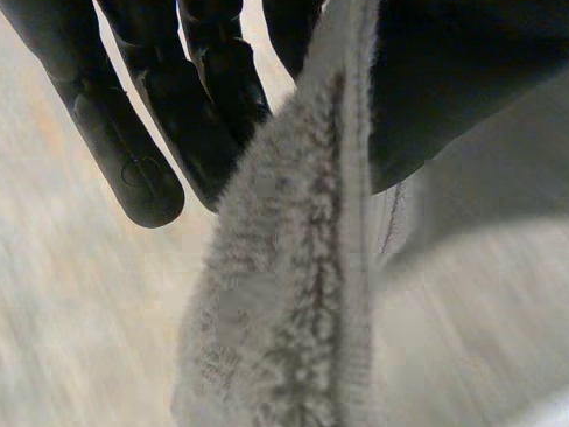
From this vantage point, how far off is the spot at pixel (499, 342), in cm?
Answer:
About 58.0 cm
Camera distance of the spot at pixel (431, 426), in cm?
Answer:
About 55.6 cm
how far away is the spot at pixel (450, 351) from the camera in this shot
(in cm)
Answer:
About 57.2 cm
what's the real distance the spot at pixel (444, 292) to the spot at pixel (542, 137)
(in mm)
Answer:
About 256 mm
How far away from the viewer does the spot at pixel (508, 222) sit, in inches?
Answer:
About 23.8 in
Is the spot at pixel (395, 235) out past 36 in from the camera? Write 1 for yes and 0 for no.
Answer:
0
